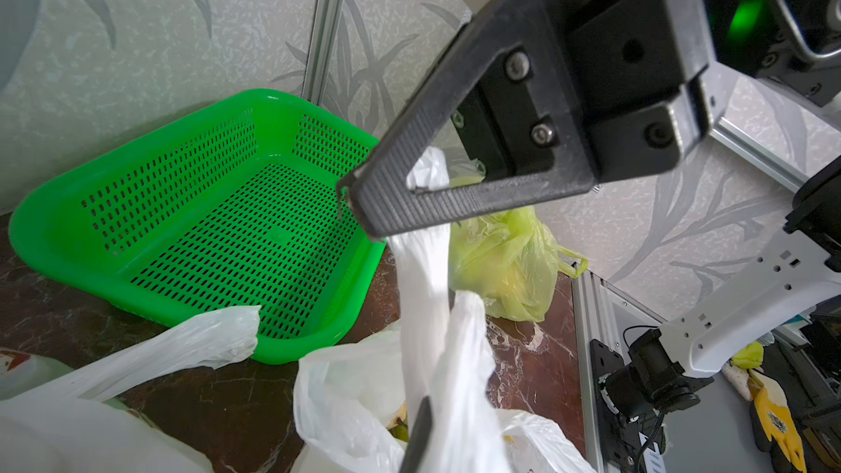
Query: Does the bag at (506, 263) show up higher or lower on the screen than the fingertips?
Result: higher
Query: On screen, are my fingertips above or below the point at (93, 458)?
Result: above
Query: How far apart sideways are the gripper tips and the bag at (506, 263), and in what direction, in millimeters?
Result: right: 95 millimeters
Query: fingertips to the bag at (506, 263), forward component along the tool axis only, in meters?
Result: about 0.340 meters
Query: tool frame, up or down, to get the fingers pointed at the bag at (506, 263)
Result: down
